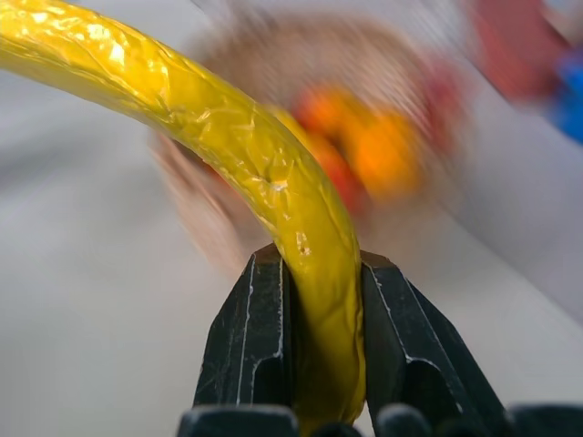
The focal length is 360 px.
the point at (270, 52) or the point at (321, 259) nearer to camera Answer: point at (321, 259)
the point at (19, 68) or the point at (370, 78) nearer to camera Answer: point at (19, 68)
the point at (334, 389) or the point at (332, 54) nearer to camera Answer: point at (334, 389)
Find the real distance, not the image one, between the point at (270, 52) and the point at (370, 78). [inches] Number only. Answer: 3.2
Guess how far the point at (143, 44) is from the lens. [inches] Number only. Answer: 3.2
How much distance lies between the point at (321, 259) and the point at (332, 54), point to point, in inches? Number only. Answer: 10.1
